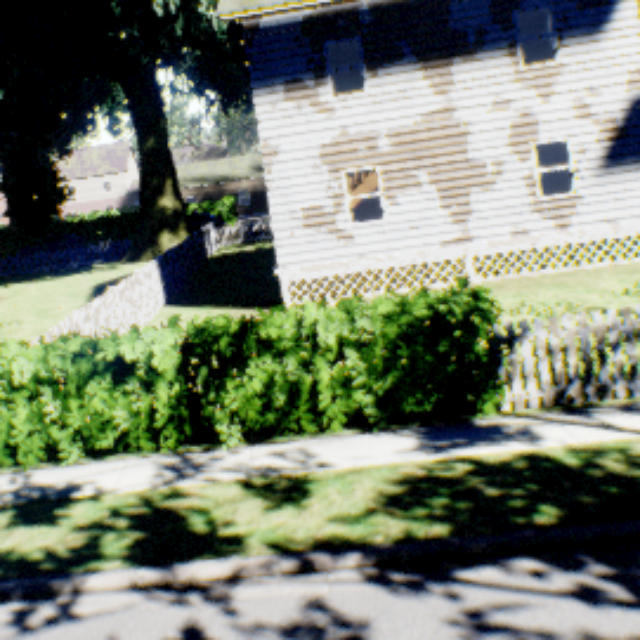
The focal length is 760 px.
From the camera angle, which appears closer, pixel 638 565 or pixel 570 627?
pixel 570 627

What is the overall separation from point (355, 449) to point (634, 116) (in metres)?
14.6

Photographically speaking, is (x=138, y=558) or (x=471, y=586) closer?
(x=471, y=586)

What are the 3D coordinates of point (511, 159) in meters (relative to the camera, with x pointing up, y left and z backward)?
(4.42, -4.99, -20.68)

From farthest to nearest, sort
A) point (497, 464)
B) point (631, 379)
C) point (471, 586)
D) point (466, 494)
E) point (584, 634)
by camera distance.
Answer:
1. point (631, 379)
2. point (497, 464)
3. point (466, 494)
4. point (471, 586)
5. point (584, 634)

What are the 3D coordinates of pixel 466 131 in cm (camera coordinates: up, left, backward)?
(517, -383, -2047)

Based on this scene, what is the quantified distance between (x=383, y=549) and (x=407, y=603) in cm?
75

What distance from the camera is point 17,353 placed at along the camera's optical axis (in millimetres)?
10658

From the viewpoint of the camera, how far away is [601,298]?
17.9 m

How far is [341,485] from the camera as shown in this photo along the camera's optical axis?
9.34 m

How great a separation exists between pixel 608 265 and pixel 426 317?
40.6 ft

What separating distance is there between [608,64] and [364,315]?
1317 cm

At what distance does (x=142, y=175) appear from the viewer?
39219 millimetres

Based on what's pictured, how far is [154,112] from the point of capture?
3842cm

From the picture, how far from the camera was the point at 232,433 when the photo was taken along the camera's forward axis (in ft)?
35.7

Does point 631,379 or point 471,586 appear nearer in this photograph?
point 471,586

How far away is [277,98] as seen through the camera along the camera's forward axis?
2007 cm

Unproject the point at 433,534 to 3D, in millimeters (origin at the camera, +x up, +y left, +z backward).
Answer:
(-2014, -1030, -8020)

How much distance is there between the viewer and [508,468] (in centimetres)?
935

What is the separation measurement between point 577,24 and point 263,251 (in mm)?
20246

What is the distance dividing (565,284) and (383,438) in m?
10.8

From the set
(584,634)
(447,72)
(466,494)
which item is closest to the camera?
(584,634)

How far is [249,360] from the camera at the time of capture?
10700 millimetres
